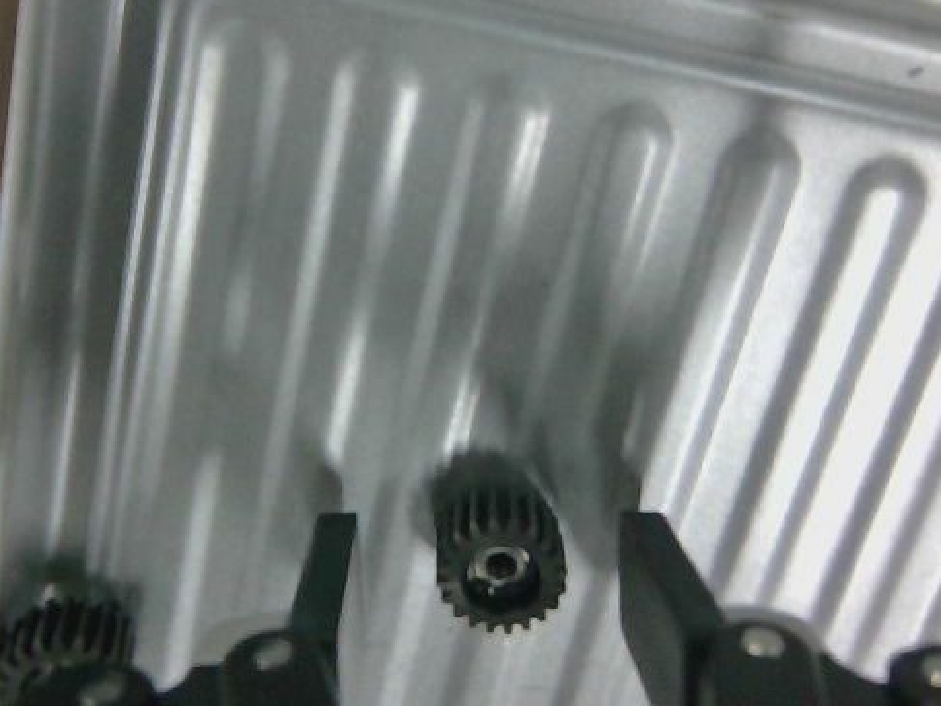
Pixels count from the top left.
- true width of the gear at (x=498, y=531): 0.8 in
